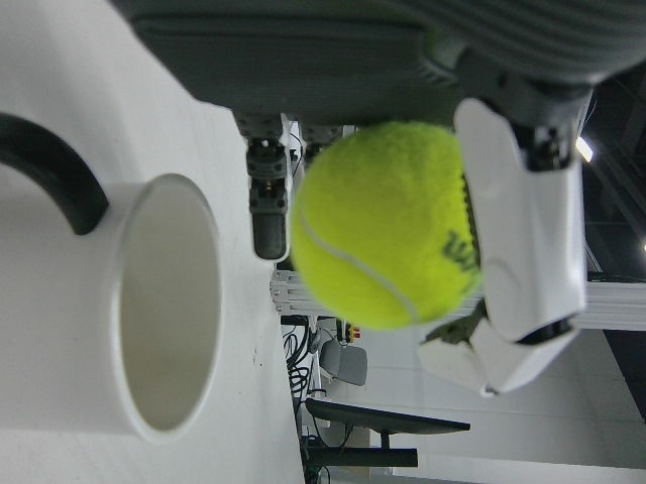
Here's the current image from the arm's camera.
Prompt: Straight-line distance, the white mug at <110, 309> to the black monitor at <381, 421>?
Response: Roughly 914 millimeters

